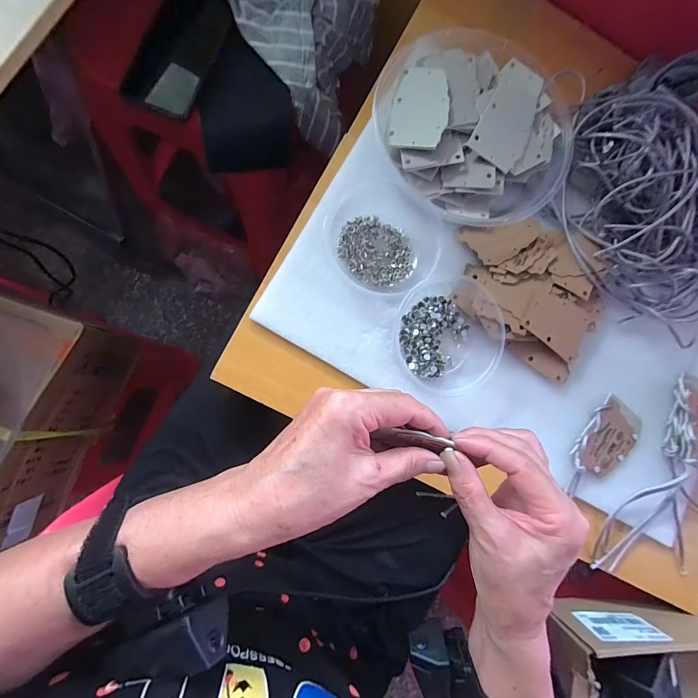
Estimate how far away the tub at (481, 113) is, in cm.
34.9
